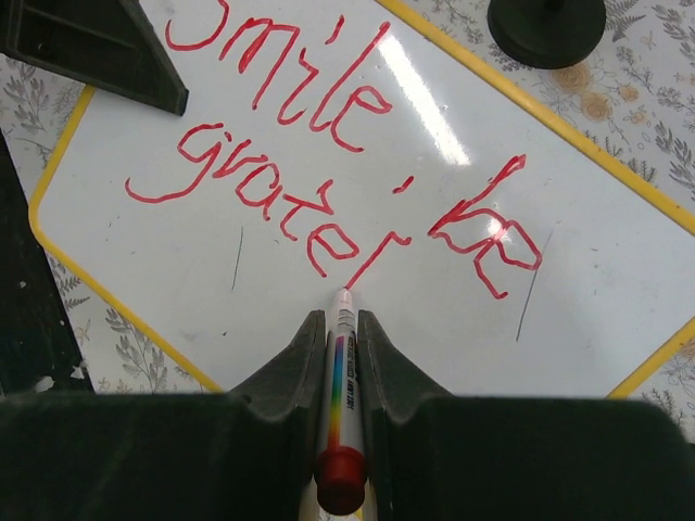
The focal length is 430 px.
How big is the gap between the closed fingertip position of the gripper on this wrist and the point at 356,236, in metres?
0.060

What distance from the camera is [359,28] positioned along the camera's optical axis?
0.618ft

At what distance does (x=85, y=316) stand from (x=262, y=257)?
243mm

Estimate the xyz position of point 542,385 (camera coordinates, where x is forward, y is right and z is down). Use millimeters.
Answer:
(190, 87, 54)

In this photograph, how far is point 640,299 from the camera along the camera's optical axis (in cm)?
17.6

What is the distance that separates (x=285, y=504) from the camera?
62mm

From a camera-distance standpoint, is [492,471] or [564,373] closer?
[492,471]

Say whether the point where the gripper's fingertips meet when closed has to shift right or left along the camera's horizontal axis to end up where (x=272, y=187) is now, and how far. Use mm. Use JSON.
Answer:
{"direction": "left", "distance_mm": 35}

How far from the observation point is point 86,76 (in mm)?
203

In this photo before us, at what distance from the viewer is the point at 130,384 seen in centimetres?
35.1

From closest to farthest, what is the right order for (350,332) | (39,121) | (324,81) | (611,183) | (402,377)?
1. (402,377)
2. (350,332)
3. (611,183)
4. (324,81)
5. (39,121)

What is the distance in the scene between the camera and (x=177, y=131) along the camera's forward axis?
212 millimetres

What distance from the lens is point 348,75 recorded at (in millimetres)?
192

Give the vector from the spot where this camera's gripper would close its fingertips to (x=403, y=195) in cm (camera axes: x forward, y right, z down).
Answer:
(4.3, 2.6, -5.0)

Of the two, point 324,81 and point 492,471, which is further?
point 324,81

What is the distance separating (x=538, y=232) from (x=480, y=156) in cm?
4.1

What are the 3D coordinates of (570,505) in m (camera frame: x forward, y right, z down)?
(0.030, 0.016, 0.017)

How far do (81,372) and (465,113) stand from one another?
35.9cm

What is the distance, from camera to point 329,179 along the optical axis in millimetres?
199

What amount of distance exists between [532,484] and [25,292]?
45.1cm

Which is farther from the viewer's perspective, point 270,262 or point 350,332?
point 270,262

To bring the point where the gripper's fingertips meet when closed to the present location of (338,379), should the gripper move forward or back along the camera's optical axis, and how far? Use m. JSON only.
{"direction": "back", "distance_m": 0.046}

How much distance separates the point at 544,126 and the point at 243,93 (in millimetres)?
136

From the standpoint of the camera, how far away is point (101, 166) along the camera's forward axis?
0.733 feet

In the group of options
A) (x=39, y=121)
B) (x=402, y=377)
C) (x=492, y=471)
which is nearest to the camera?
(x=492, y=471)

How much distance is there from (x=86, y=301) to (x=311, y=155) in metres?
0.279

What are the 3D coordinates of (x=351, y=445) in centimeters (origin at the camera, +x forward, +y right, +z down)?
(7.9, 0.1, 3.4)
